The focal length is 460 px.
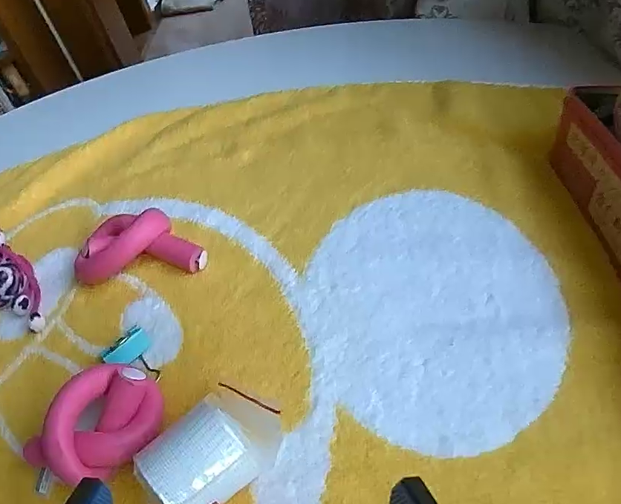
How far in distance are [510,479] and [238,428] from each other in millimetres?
113

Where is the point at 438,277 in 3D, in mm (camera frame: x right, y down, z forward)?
(65, 11, 227)

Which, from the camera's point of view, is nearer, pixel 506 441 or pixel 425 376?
pixel 506 441

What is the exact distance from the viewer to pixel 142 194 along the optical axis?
1.000 feet

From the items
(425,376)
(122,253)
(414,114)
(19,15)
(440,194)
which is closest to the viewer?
(425,376)

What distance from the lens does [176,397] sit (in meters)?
0.198

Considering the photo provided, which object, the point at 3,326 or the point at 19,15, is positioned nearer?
the point at 3,326

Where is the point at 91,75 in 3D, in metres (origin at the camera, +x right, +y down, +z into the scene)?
(-0.714, -0.656, 1.379)

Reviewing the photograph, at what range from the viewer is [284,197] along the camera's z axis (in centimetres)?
28.1

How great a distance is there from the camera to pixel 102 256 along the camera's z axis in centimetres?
23.7

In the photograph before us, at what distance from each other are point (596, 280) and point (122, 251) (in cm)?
26.0

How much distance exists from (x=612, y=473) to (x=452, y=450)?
0.257 ft

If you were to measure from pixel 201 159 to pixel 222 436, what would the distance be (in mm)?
222

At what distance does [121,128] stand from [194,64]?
140mm

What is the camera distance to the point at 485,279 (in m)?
0.224

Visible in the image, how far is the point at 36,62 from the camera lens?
3.684ft

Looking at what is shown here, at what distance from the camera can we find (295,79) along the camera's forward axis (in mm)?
390

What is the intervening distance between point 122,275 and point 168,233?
39 mm

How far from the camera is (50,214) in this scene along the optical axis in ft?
1.018

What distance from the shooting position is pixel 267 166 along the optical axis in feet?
0.997

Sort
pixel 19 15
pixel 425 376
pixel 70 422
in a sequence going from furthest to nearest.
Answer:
pixel 19 15, pixel 425 376, pixel 70 422

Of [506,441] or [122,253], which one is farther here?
[122,253]

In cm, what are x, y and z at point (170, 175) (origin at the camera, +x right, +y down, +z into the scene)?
(-9.7, -5.8, 31.4)
